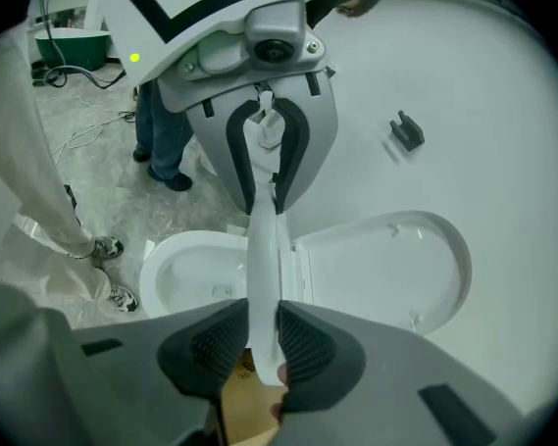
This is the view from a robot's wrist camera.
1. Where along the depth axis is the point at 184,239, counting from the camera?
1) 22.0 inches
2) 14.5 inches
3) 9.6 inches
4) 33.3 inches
2
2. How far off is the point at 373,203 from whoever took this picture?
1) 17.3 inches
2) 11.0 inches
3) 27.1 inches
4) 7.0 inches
3
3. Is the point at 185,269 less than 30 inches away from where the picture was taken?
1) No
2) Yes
2
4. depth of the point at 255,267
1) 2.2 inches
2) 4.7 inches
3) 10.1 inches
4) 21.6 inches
2
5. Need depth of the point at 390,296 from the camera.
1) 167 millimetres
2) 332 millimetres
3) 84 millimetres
2
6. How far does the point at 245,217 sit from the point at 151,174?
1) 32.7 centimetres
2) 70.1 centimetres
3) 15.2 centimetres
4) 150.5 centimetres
2
